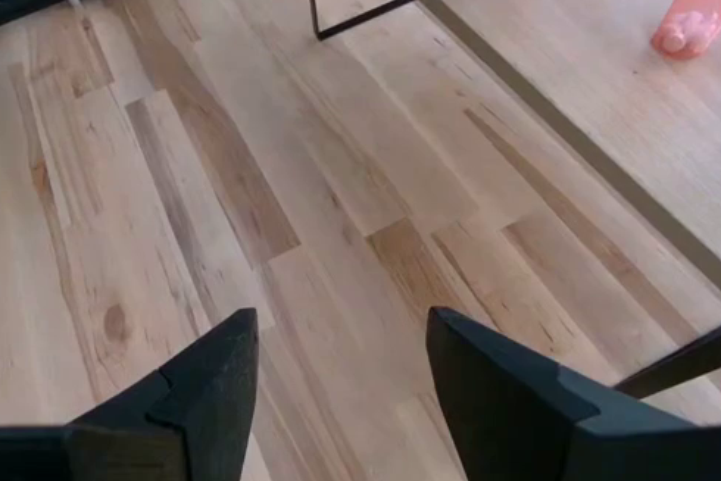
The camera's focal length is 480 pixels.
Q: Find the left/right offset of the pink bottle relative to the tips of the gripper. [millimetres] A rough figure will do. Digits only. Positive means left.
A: -167
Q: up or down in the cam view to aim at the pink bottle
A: up
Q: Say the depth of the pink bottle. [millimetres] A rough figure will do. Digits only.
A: 215
